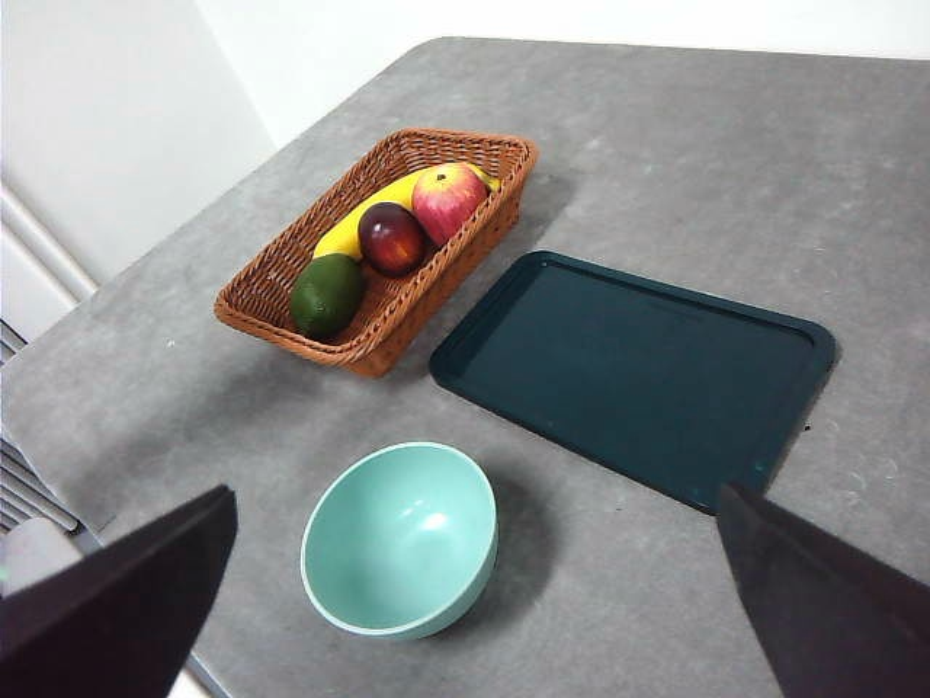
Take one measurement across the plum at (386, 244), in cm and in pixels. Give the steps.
True span: about 5.9 cm
Edges: (368, 263), (413, 218)
Span in pixels = sqrt((413 - 368)^2 + (263 - 218)^2) = 64 px
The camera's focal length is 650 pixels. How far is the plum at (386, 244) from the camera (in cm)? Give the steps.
Depth = focal length * true span / span in pixels = 650 * 5.9 / 64 = 59.9 cm
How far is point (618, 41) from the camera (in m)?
0.86
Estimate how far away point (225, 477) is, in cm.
52.4
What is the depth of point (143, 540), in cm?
9.9
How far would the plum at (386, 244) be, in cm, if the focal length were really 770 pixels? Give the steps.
Depth = focal length * true span / span in pixels = 770 * 5.9 / 64 = 71.0 cm
